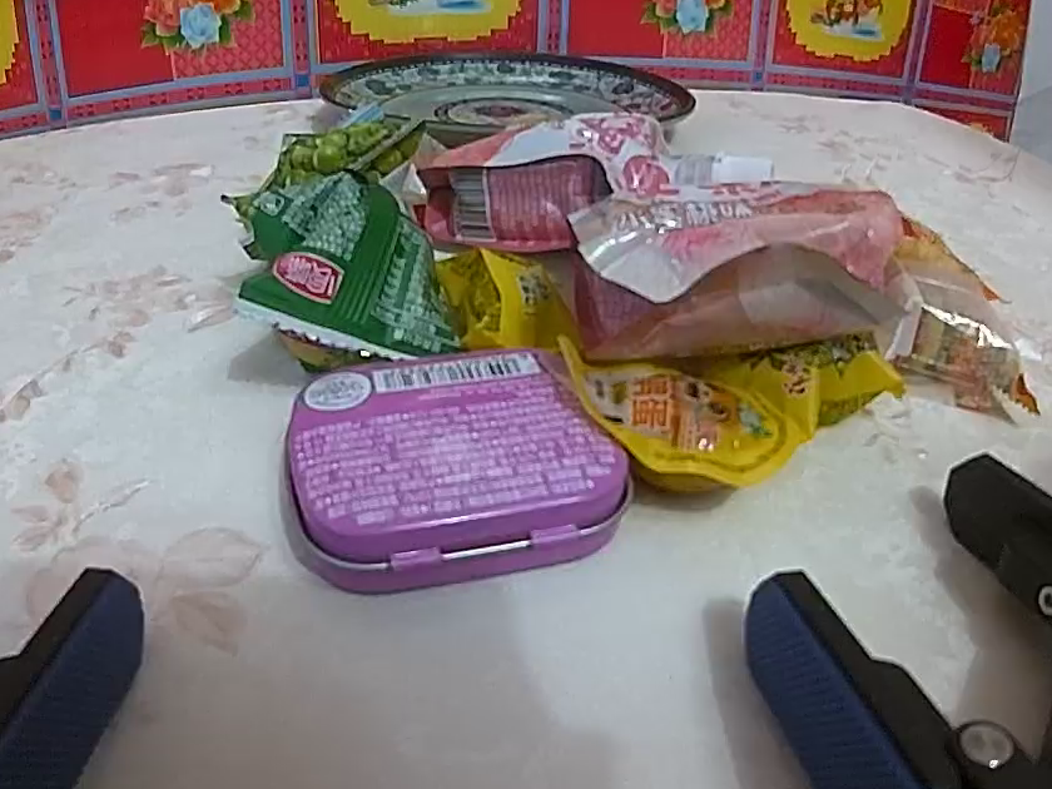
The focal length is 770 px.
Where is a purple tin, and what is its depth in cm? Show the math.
Pixel: (446, 470)
Opposite edges: (290, 491), (615, 444)
Size in pixels = sqrt((615 - 290)^2 + (491 - 444)^2) = 328 px
True size ≈ 5.5 cm
Distance from the camera = focal length * true size / size in pixels = 770 * 5.5 / 328 = 12.9 cm
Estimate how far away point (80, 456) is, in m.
0.150
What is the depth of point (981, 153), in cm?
32.8
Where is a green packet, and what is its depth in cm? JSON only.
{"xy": [348, 277], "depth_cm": 16.0}
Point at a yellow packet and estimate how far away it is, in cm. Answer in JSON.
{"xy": [690, 430], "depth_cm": 13.1}
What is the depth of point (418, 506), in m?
0.119
